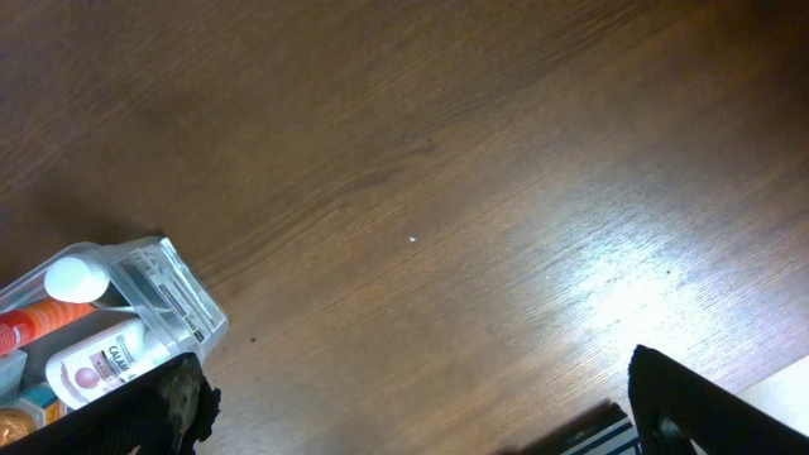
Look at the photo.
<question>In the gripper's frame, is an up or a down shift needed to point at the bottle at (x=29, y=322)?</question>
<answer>down</answer>
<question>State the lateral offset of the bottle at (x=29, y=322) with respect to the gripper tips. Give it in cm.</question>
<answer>left: 27.9</answer>
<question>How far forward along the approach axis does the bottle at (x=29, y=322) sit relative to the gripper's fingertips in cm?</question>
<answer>17.3</answer>
